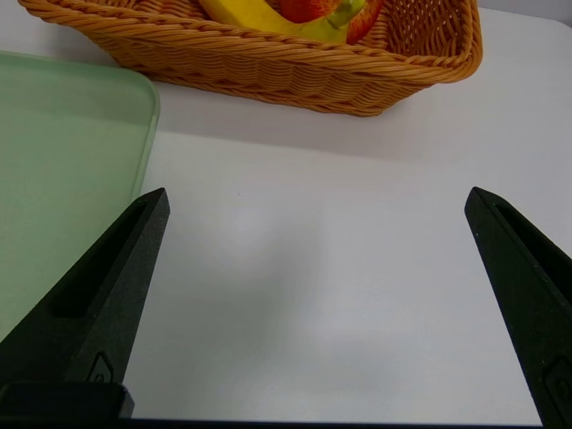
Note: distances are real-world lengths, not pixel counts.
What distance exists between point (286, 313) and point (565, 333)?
0.193 metres

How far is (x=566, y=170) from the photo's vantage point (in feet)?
1.104

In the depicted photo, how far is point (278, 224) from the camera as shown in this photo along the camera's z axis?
278 mm

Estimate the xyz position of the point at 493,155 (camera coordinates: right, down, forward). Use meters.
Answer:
(0.178, -0.051, 0.333)

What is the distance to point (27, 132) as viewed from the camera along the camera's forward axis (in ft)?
0.919

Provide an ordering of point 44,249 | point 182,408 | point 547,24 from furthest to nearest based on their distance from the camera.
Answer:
point 547,24
point 44,249
point 182,408

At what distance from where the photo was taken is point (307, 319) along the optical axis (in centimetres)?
25.2

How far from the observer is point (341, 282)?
26.6 centimetres

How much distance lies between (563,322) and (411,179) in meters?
0.249

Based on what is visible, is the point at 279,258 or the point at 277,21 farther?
the point at 277,21

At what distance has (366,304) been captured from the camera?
10.29 inches

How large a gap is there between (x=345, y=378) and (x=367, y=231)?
0.103 meters

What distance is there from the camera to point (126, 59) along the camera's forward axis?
0.289 m

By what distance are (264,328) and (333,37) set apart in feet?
0.632

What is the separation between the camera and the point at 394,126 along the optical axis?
0.331m

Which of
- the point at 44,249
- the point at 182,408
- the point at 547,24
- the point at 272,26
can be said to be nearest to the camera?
the point at 182,408

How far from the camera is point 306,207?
0.940 ft

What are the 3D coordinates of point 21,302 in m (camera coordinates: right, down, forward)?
(-0.162, 0.054, 0.232)

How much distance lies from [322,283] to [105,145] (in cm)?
18.8

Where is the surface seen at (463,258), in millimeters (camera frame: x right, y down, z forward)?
(131, 33, 286)

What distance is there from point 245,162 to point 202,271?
0.091m

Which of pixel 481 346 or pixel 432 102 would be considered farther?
pixel 432 102

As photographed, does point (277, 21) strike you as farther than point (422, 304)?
Yes
